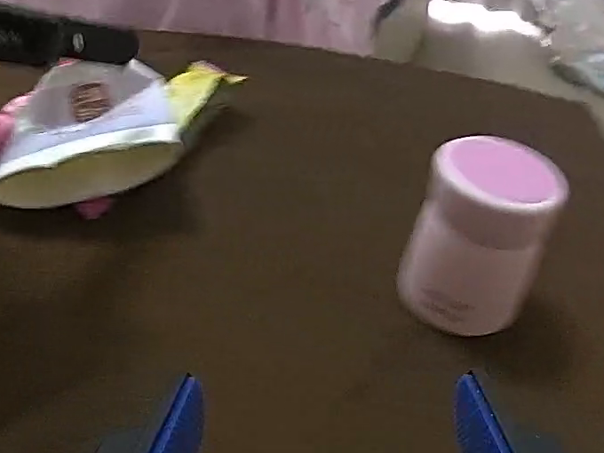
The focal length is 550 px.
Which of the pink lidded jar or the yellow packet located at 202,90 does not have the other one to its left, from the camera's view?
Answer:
The yellow packet.
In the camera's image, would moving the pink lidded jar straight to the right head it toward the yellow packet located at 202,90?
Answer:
No.
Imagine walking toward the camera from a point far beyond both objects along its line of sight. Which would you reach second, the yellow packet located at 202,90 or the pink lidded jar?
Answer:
The pink lidded jar.
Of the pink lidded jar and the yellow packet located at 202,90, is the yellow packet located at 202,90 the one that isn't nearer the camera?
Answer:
Yes.
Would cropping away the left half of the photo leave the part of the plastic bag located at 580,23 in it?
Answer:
Yes.
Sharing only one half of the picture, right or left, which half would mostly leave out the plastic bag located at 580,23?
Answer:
Left.
